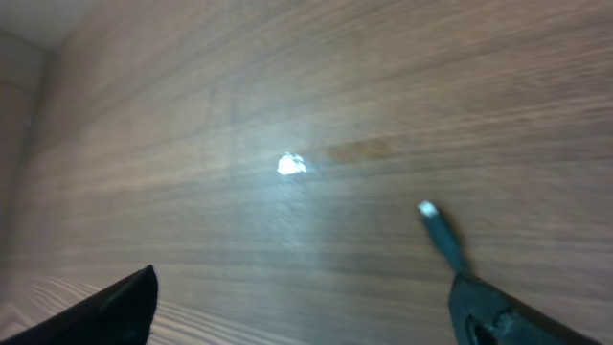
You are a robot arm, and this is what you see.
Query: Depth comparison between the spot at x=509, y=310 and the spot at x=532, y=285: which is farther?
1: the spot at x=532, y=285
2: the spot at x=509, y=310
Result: 1
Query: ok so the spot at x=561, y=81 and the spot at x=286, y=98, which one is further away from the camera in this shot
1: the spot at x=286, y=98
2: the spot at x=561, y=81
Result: 1
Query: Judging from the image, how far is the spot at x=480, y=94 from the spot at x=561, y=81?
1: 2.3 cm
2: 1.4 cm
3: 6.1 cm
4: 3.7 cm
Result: 4
